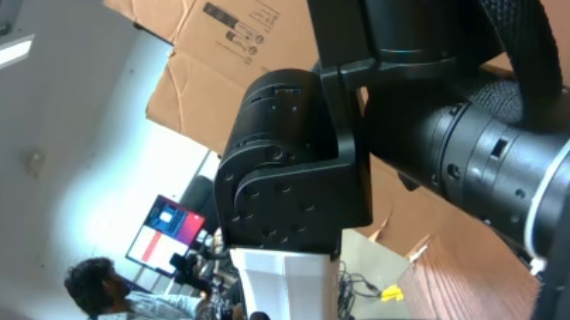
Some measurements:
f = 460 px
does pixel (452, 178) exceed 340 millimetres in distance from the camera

no

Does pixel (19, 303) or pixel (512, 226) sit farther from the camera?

I'd go with pixel (19, 303).

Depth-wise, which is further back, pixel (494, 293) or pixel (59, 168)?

The farther one is pixel (59, 168).

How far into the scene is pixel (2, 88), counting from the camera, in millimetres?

Looks like 3761 millimetres.

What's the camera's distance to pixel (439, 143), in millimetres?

Estimated at 176 millimetres.

